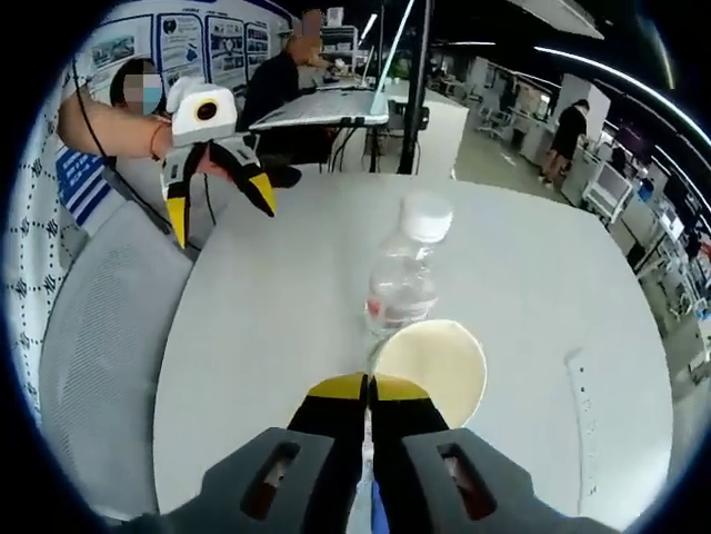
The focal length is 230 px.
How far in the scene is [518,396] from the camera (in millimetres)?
214

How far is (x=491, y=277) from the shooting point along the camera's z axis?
33.0 cm

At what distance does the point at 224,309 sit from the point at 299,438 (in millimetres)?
268

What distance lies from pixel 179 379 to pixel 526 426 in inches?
16.89

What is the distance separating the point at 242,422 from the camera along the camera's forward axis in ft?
0.604

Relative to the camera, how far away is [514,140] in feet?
10.598

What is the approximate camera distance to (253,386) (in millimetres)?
212

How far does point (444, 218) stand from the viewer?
0.404 feet

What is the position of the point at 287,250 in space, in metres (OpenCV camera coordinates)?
(-0.119, -0.029, 0.337)

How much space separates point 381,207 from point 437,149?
5.236 ft

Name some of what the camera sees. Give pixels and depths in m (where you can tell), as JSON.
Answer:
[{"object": "cup", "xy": [433, 369]}, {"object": "bottle", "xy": [406, 273], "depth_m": 0.152}, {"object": "grey mesh chair", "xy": [100, 334]}]

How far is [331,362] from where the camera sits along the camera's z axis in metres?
0.240

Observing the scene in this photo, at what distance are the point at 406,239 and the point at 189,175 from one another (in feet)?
0.719

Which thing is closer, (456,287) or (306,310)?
(306,310)

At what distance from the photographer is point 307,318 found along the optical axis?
271mm

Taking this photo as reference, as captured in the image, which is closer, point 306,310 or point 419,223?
point 419,223

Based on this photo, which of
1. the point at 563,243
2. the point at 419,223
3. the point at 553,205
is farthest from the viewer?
the point at 553,205

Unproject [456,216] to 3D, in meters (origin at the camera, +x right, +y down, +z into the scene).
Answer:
(0.172, -0.104, 0.420)
